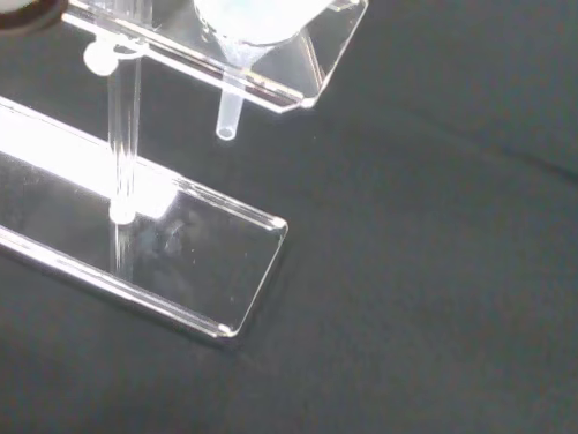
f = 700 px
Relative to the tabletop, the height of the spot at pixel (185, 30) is 7.4 in.
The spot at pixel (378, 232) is 0.0 in above the tabletop.
